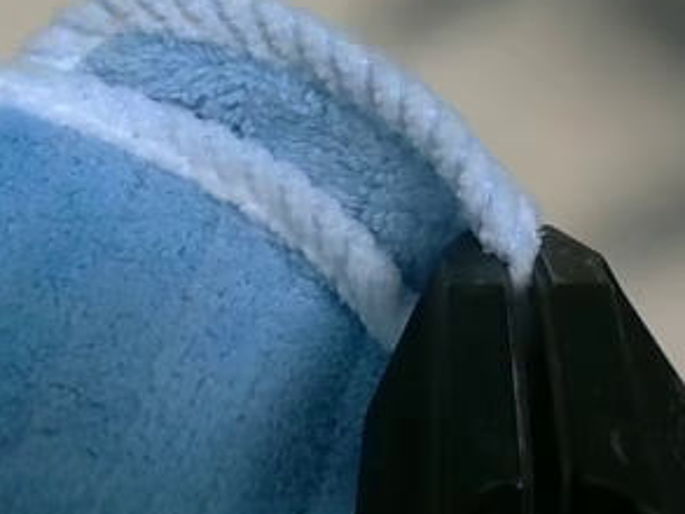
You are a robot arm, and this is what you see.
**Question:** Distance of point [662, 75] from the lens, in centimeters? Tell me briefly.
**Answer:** Close to 25.0 cm.

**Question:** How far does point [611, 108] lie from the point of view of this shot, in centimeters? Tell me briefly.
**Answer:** Depth: 24.2 cm.

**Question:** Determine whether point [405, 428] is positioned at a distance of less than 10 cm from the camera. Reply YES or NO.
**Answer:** YES

